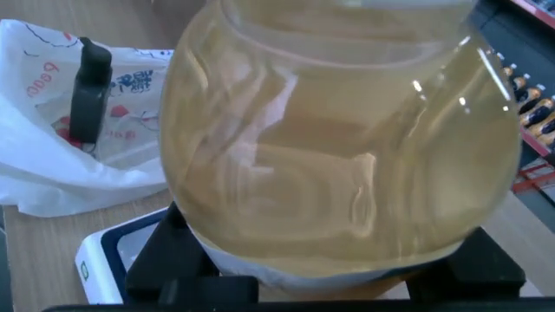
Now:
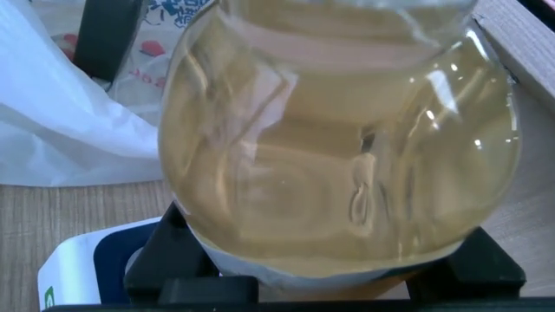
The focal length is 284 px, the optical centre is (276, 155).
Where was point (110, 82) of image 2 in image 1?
[94, 144]
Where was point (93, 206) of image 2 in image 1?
[96, 221]
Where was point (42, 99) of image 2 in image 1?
[59, 169]
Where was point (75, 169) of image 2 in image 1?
[83, 202]
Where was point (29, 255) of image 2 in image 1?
[68, 251]
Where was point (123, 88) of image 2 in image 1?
[103, 146]
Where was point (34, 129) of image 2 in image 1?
[57, 185]
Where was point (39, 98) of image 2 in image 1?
[58, 169]
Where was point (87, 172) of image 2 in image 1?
[89, 203]
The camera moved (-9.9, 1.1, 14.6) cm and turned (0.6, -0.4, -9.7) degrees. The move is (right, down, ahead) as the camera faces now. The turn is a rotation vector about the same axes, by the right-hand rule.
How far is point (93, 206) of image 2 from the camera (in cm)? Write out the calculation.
Match in image 1: (96, 221)
Lens distortion: small
Corrected for the turn = (96, 221) rotated by (-0.6, 0.4, 9.7) degrees = (90, 193)
Disparity in y = 193 - 206 = -13 px
Pixels from centre = 193 - 155 = 38 px
Depth = (focal length × move down - pixels from centre × move ahead) / disparity = (284 × 1.1 - 38 × 14.6) / (-13) = (312.4 - 554.8) / (-13) = -242.4 / (-13) = 18.6 cm
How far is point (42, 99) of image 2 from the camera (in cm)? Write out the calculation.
Match in image 1: (59, 169)
Lens distortion: small
Corrected for the turn = (59, 169) rotated by (-0.6, 0.4, 9.7) degrees = (63, 135)
Disparity in y = 135 - 99 = 36 px
Pixels from centre = 135 - 155 = -20 px
Depth = (focal length × move down - pixels from centre × move ahead) / disparity = (284 × 1.1 - (-20) × 14.6) / 36 = (312.4 - (-292)) / 36 = 604.4 / 36 = 16.8 cm
